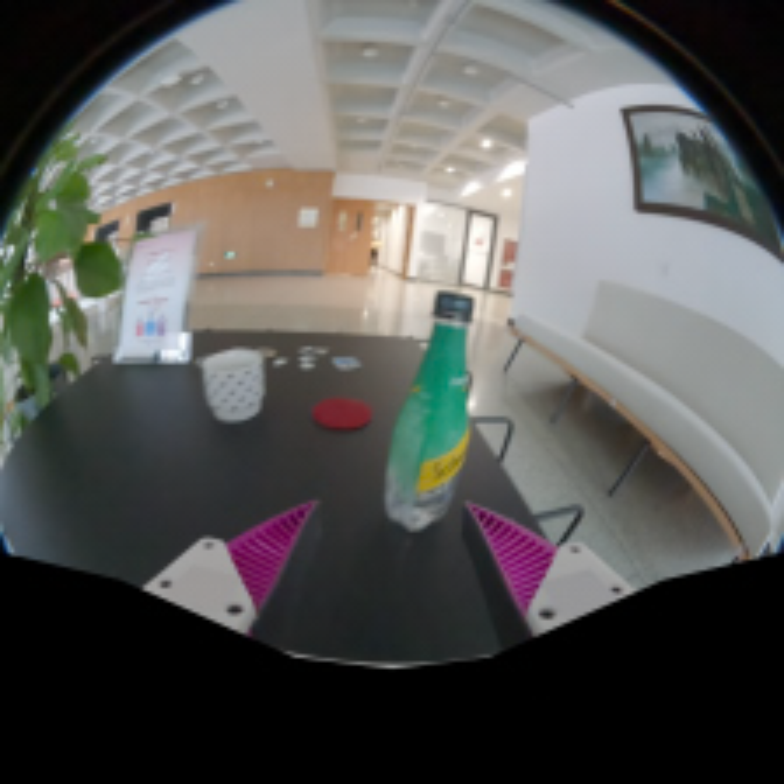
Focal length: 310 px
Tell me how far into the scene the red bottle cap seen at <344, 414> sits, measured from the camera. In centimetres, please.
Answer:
45.7 cm
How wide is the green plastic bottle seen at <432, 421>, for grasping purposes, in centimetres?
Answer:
5.2 cm
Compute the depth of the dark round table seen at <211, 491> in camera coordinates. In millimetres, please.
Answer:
271 mm
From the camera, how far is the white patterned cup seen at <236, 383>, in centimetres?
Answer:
37.3 cm
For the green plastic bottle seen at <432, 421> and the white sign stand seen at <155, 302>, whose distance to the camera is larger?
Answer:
the white sign stand
